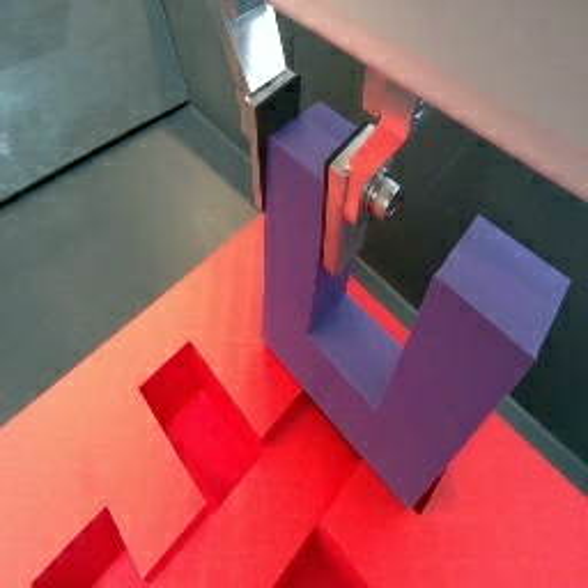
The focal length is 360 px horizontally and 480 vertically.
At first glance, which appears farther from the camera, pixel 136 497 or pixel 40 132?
pixel 40 132

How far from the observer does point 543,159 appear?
62mm

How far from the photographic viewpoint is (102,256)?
0.308m

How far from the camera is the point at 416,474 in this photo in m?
0.151

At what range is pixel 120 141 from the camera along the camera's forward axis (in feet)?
1.269

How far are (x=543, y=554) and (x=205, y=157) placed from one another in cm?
35.5

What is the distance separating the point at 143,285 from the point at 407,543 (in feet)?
0.774

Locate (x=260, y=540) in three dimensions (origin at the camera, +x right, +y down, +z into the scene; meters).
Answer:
(-0.013, 0.088, 0.168)

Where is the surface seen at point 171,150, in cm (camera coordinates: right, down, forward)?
(-12.4, -11.5, 38.1)

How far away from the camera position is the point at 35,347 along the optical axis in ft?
0.862

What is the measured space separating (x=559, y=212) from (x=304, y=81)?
20.2 cm

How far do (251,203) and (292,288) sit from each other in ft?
0.652

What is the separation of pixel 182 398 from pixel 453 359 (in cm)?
17.1

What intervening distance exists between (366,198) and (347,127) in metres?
0.034

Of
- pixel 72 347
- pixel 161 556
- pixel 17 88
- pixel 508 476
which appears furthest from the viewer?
pixel 17 88

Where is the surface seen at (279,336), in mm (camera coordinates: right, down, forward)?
(-4, 17, 185)

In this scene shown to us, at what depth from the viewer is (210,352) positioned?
0.674 ft

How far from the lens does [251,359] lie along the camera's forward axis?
20.4 cm

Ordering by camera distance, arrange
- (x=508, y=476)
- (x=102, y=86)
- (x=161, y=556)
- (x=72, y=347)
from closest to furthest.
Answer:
(x=161, y=556) < (x=508, y=476) < (x=72, y=347) < (x=102, y=86)

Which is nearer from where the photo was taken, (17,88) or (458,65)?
(458,65)

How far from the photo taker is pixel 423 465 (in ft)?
0.478

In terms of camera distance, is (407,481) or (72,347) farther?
(72,347)

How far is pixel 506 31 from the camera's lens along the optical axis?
0.059 m
